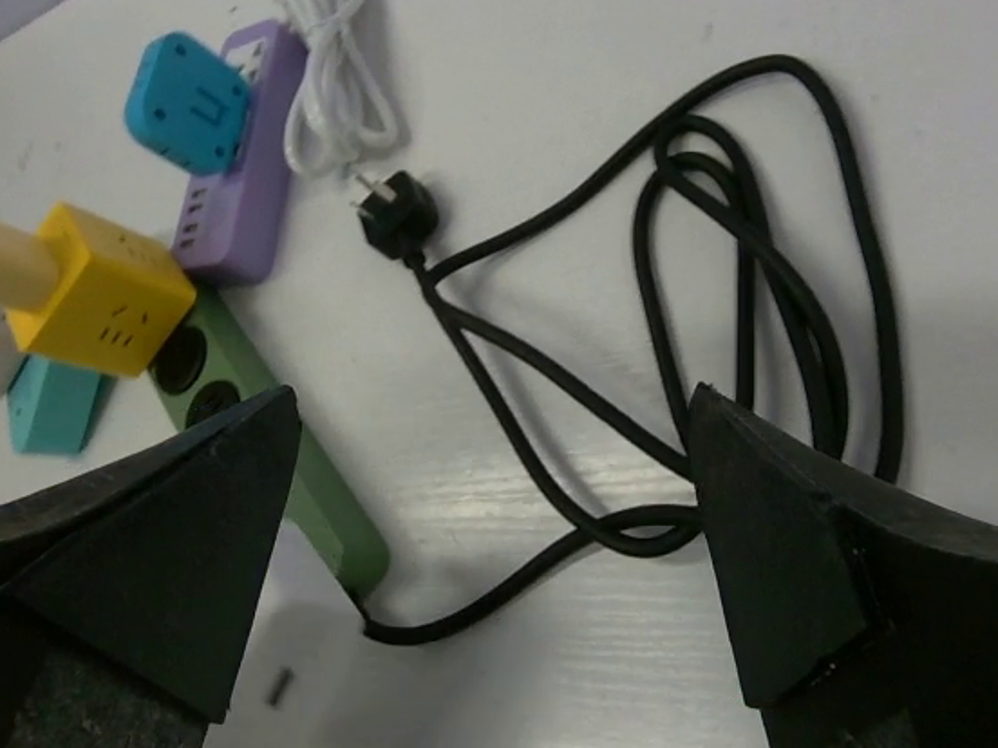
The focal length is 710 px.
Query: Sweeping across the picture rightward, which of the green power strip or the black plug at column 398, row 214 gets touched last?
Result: the black plug
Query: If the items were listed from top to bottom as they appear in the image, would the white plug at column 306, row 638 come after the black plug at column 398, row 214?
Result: yes
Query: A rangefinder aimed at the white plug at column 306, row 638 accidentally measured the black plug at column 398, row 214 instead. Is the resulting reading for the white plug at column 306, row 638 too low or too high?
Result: too high
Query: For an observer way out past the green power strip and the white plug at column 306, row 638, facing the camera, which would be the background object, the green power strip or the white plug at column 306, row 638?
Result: the white plug
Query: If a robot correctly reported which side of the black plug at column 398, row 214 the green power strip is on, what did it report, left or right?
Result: left
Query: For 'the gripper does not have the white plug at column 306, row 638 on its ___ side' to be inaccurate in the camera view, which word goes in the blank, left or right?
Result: left
